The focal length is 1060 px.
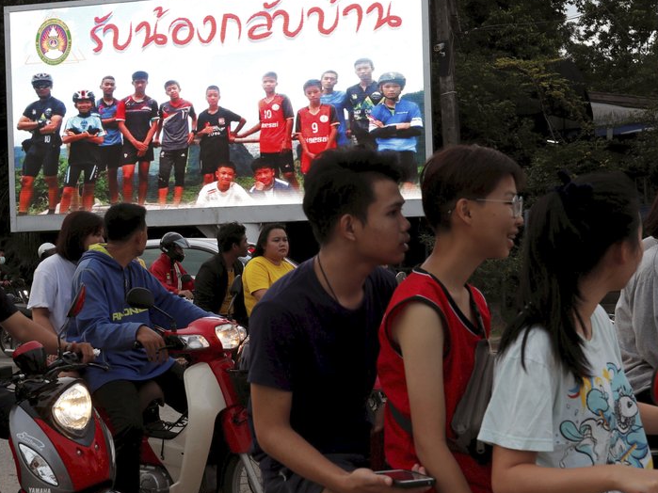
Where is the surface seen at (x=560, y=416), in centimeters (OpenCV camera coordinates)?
(45, 33, 204)

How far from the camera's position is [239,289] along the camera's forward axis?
7.16 m

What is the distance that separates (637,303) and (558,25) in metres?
22.9

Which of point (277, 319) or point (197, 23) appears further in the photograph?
point (197, 23)

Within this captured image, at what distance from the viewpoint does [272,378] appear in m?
2.49

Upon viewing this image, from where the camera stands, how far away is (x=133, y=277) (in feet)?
17.4

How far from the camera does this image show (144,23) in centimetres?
2107

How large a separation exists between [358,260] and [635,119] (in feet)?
67.9

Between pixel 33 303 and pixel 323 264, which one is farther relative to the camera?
pixel 33 303

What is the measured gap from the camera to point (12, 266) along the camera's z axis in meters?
24.1

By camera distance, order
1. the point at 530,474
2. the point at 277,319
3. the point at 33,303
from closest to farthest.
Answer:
the point at 530,474
the point at 277,319
the point at 33,303

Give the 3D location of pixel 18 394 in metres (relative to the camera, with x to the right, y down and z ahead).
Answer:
(-1.20, 0.58, 4.05)

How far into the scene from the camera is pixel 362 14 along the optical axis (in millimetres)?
19829

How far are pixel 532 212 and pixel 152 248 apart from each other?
10443mm

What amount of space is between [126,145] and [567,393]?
19967 millimetres

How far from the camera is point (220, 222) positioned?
2060 centimetres

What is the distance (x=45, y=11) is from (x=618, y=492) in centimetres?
2115

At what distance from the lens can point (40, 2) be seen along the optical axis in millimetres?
23393

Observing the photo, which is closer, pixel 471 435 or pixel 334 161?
pixel 471 435

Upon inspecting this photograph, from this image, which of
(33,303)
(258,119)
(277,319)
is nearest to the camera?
(277,319)

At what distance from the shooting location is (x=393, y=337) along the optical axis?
7.54 ft

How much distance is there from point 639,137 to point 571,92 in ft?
5.32

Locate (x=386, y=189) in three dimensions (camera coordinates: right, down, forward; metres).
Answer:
(0.14, -0.14, 2.57)
